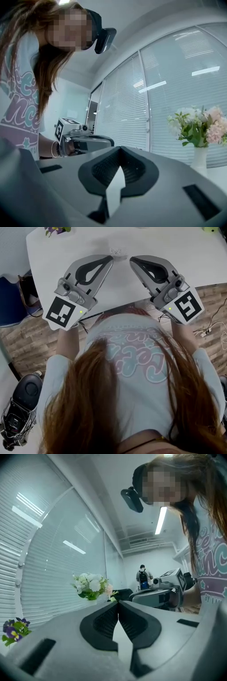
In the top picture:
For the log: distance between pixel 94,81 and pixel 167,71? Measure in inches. Looks like 98.4 inches.
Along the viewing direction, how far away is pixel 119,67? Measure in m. Looks like 1.231 metres.
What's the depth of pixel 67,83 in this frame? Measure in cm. Around 205.2 centimetres.
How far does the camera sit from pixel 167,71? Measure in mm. Estimated at 478 millimetres.
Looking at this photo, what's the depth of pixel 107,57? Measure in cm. It's 196.2 centimetres away.
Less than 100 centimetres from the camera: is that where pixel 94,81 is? no
